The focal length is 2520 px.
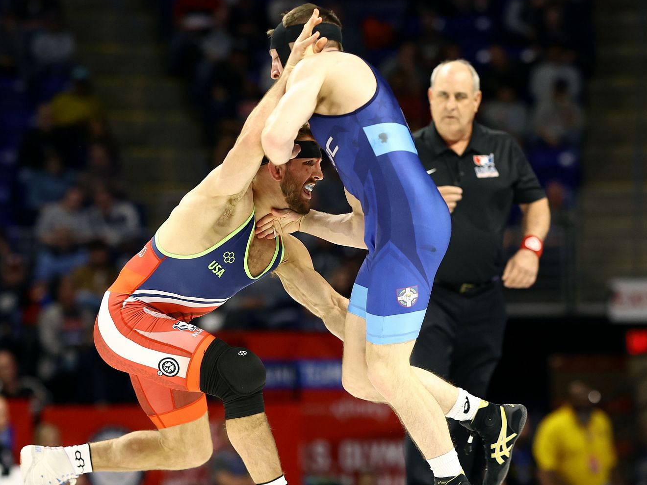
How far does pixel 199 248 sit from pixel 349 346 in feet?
2.08

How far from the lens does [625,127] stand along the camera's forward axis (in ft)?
82.4

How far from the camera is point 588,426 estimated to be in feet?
61.7

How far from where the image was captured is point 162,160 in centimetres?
2483

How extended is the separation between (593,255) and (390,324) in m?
14.3

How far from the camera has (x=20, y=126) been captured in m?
23.8

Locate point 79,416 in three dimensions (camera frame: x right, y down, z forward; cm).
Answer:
(-158, 113, 1631)

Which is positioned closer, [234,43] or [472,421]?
[472,421]

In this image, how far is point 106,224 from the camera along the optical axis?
2102 cm

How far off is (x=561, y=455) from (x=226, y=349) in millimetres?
10195

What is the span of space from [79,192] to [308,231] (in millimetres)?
11945

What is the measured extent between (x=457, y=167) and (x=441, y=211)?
2.19 m

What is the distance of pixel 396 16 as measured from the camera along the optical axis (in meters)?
25.9

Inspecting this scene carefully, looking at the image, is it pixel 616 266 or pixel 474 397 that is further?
pixel 616 266

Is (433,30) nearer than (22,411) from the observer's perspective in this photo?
No

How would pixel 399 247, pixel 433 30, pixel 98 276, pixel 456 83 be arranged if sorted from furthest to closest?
pixel 433 30, pixel 98 276, pixel 456 83, pixel 399 247

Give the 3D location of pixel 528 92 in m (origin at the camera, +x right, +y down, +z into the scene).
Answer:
(1.94, -1.42, 23.92)

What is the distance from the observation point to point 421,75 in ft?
76.9

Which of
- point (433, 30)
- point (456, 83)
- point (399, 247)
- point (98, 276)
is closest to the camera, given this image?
point (399, 247)

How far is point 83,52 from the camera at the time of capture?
26.8 metres

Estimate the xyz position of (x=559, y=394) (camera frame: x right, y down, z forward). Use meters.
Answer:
(2.58, 1.66, 27.50)

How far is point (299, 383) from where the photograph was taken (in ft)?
58.6

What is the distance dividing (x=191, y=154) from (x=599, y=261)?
4.40 meters
